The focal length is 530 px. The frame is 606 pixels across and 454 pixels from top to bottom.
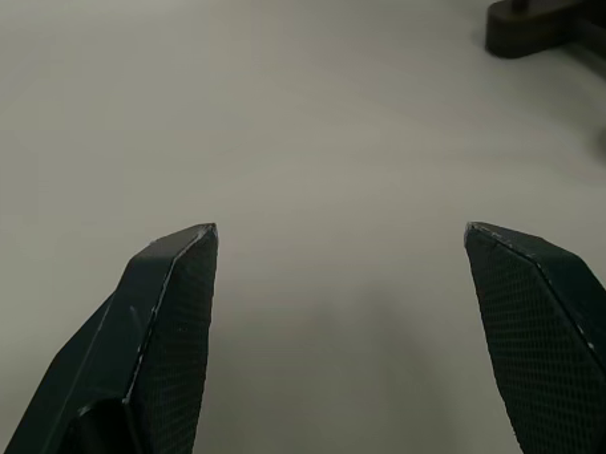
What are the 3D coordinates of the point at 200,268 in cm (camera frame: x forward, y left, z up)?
(8.9, 1.7, -0.7)

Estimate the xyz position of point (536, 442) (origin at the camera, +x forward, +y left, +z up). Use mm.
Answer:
(78, -34, -31)

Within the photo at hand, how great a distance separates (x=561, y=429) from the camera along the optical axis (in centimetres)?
7.1

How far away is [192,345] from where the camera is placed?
8.0cm

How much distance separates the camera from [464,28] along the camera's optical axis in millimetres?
262

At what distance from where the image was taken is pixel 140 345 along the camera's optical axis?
6.3cm

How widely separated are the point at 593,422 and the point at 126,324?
0.06 meters

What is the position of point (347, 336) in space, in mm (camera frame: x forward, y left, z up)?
(126, -10, -26)

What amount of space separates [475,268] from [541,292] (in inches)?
1.14

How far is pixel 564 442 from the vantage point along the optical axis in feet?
0.23

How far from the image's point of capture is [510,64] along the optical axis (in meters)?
0.24

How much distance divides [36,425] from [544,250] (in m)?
0.07

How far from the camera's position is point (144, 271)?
75mm

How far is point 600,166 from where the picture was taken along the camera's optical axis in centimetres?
18.5

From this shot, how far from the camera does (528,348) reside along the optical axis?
79mm
